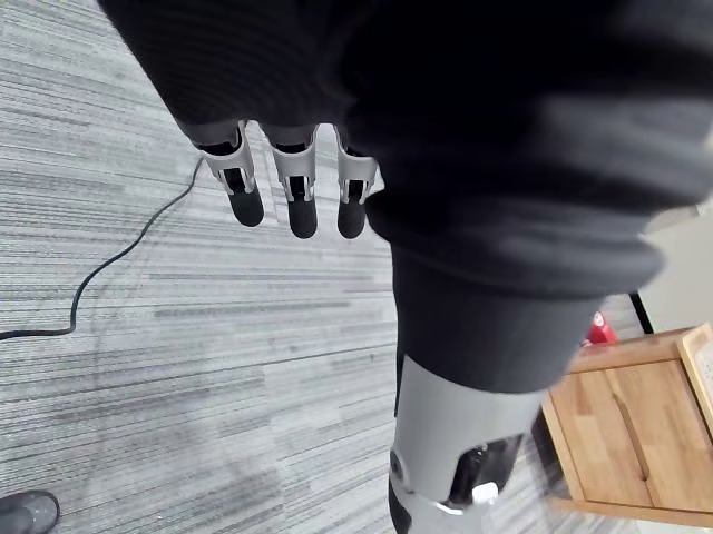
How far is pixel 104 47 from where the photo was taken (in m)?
0.70

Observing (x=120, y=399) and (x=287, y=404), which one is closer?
(x=120, y=399)

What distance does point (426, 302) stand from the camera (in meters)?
0.07

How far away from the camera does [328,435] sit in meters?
0.69

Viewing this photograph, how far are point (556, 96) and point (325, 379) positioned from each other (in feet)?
2.41

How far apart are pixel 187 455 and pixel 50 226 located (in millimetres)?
442

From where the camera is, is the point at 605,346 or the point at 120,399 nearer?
the point at 120,399

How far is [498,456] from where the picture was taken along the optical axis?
8.0 centimetres

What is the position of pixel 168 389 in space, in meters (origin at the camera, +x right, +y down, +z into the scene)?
(-0.325, 0.187, 0.561)

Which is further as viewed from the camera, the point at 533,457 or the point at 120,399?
the point at 533,457

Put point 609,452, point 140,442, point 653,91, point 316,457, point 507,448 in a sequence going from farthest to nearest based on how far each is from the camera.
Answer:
point 609,452, point 316,457, point 140,442, point 507,448, point 653,91

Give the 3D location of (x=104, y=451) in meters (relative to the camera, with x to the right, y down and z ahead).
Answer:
(-0.379, 0.253, 0.489)

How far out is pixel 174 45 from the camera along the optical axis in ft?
0.21

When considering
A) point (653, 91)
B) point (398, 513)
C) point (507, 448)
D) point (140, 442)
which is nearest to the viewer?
point (653, 91)

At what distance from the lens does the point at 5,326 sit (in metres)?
0.48

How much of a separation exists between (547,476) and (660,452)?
361 mm

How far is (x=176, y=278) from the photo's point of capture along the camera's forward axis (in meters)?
0.62

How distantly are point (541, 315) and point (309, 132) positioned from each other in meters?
0.09

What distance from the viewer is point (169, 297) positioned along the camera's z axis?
607mm

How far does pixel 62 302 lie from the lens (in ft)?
1.75

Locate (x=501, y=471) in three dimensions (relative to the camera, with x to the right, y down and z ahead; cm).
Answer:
(3.4, 4.8, 8.3)

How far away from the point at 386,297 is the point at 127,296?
1.879 ft

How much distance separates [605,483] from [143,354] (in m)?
1.18
